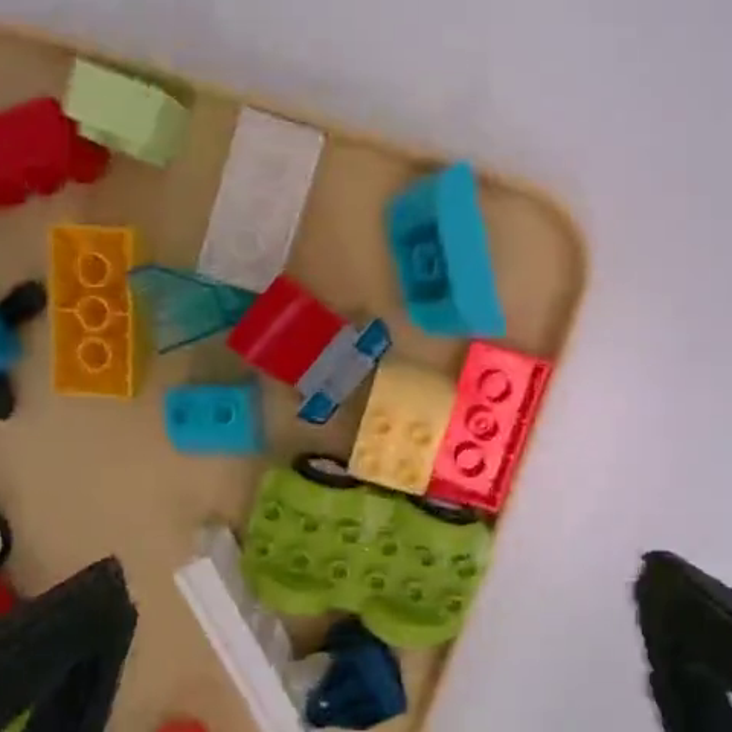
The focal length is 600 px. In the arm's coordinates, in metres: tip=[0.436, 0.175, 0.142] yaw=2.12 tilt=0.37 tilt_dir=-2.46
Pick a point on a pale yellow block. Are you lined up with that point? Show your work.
Pale yellow block: at (403, 429)
Going straight down, the gripper lands at: (403, 425)
Gap right in the image ≈ 0.000 m
Gap up in the image ≈ -0.001 m
Image right, in the arm's axes = (cos(yaw), sin(yaw)) = (cos(2.12), sin(2.12)) = (-0.522, 0.853)
Image up, in the arm's axes = (-sin(yaw), cos(yaw)) = (-0.853, -0.522)
Move = gap right × image right + gap up × image up = 0.000 × (-0.522, 0.853) + (-0.001) × (-0.853, -0.522) = (0.001, 0.001) m
New position = tip + move = (0.436, 0.175) + (0.001, 0.001) = (0.437, 0.176) m
Length of the move = √(0.001² + 0.001²) = 0.001 m
Lined up (within 0.02 m)? 0.001 < 0.02, so yes
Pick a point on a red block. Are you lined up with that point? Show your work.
Red block: at (490, 426)
Going straight down, the gripper lands at: (403, 425)
Gap right in the image ≈ 0.035 m
Gap up in the image ≈ -0.002 m
Image right, in the arm's axes = (cos(yaw), sin(yaw)) = (cos(2.12), sin(2.12)) = (-0.522, 0.853)
Image up, in the arm's axes = (-sin(yaw), cos(yaw)) = (-0.853, -0.522)
Move = gap right × image right + gap up × image up = 0.035 × (-0.522, 0.853) + (-0.002) × (-0.853, -0.522) = (-0.017, 0.031) m
New position = tip + move = (0.436, 0.175) + (-0.017, 0.031) = (0.419, 0.206) m
Length of the move = √((-0.017)² + 0.031²) = 0.035 m
Lined up (within 0.02 m)? 0.035 ≥ 0.02, so no
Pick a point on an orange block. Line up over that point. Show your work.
Orange block: at (92, 313)
Going straight down, the gripper lands at: (403, 425)
Gap right in the image ≈ -0.120 m
Gap up in the image ≈ 0.045 m
Image right, in the arm's axes = (cos(yaw), sin(yaw)) = (cos(2.12), sin(2.12)) = (-0.522, 0.853)
Image up, in the arm's axes = (-sin(yaw), cos(yaw)) = (-0.853, -0.522)
Move = gap right × image right + gap up × image up = -0.120 × (-0.522, 0.853) + 0.045 × (-0.853, -0.522) = (0.024, -0.126) m
New position = tip + move = (0.436, 0.175) + (0.024, -0.126) = (0.460, 0.049) m
Length of the move = √(0.024² + (-0.126)²) = 0.128 m
Already lined up (within 0.02 m)? 0.128 ≥ 0.02, so no
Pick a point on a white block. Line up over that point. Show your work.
White block: at (260, 200)
Going straight down, the gripper lands at: (403, 425)
Gap right in the image ≈ -0.054 m
Gap up in the image ≈ 0.087 m
Image right, in the arm's axes = (cos(yaw), sin(yaw)) = (cos(2.12), sin(2.12)) = (-0.522, 0.853)
Image up, in the arm's axes = (-sin(yaw), cos(yaw)) = (-0.853, -0.522)
Move = gap right × image right + gap up × image up = -0.054 × (-0.522, 0.853) + 0.087 × (-0.853, -0.522) = (-0.046, -0.091) m
New position = tip + move = (0.436, 0.175) + (-0.046, -0.091) = (0.390, 0.084) m
Length of the move = √((-0.046)² + (-0.091)²) = 0.102 m
Already lined up (within 0.02 m)? 0.102 ≥ 0.02, so no
